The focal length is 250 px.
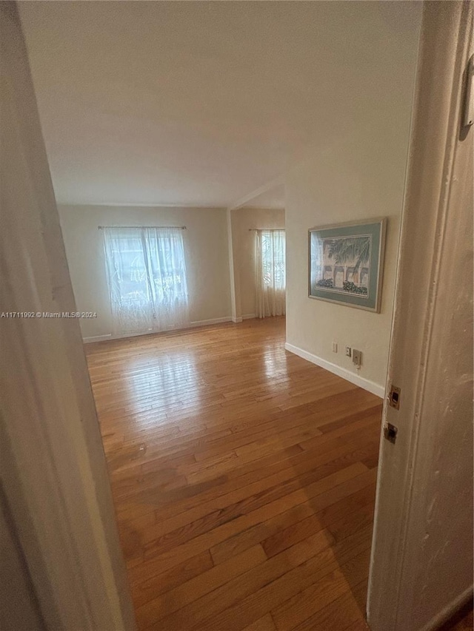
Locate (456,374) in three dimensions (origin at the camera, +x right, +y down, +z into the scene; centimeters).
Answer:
(59, 16, 68)

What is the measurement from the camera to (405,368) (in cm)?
64

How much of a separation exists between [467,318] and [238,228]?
4.79m

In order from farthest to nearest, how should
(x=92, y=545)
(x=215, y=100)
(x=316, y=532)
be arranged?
(x=215, y=100)
(x=316, y=532)
(x=92, y=545)

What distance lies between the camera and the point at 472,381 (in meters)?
0.72

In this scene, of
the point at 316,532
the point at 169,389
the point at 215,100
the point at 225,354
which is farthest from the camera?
the point at 225,354

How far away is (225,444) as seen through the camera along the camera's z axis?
1.87 m

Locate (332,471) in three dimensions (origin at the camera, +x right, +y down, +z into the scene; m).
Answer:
(0.60, 0.98, 1.60)

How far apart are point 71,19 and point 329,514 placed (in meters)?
2.59

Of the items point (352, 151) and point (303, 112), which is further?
point (352, 151)

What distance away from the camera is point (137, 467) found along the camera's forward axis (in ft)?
5.61

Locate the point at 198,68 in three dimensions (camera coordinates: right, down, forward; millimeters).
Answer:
(-207, -1320, 1359)

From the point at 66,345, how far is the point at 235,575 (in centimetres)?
131

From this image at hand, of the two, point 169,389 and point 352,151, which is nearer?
point 352,151

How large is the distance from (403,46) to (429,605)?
2.39 m

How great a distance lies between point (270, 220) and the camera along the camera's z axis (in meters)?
5.32

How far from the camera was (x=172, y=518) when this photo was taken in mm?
1358

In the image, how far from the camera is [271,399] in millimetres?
2432

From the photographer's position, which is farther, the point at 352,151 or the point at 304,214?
the point at 304,214

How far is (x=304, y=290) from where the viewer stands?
3.09 m

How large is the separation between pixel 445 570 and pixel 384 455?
54cm

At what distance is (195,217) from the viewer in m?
4.85

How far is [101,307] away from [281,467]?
4.08m
